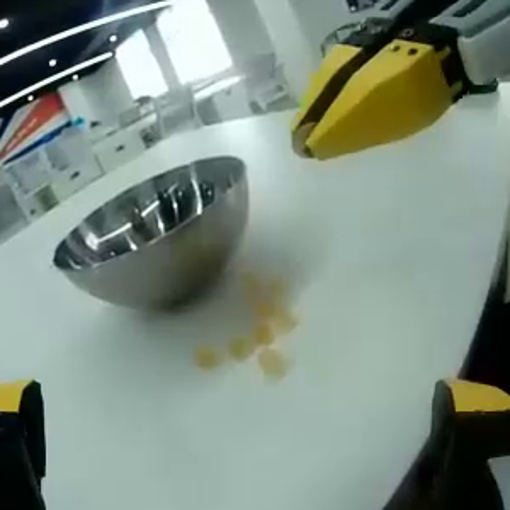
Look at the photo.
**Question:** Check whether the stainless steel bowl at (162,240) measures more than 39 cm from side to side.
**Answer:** no

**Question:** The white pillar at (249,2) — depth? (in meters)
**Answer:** The white pillar at (249,2) sits about 3.814 m away.

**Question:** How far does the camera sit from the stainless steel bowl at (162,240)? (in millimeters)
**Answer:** 243 mm.

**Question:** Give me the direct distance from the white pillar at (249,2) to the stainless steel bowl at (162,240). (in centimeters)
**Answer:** About 441.1 cm, straight-line.

